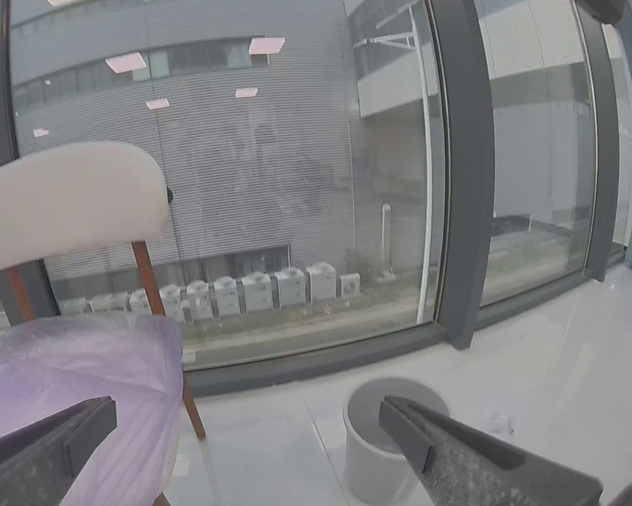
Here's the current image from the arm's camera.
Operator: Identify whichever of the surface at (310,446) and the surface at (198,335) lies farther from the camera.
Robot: My answer is the surface at (198,335).
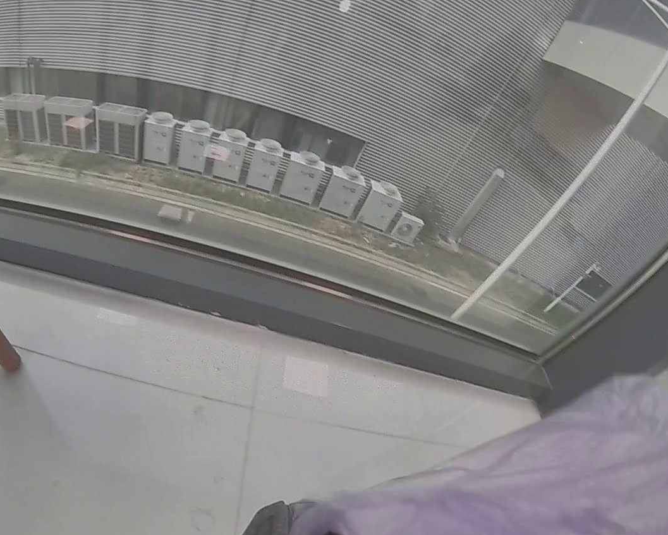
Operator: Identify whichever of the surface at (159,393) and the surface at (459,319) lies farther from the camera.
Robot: My answer is the surface at (459,319).
